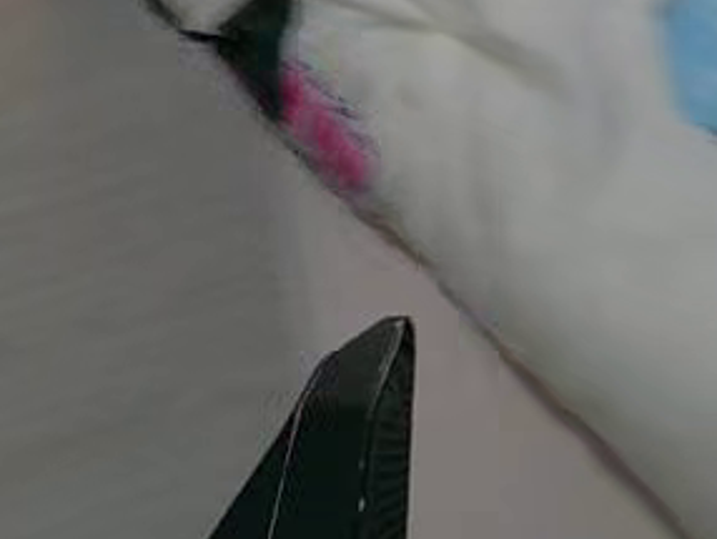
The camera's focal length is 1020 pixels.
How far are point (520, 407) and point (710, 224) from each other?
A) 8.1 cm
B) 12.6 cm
B
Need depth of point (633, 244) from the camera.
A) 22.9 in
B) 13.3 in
B
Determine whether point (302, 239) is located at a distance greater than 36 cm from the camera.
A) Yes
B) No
A
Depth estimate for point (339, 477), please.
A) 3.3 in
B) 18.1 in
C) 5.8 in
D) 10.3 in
A
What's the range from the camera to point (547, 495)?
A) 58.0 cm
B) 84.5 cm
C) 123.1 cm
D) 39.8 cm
D
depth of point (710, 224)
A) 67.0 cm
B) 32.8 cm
B
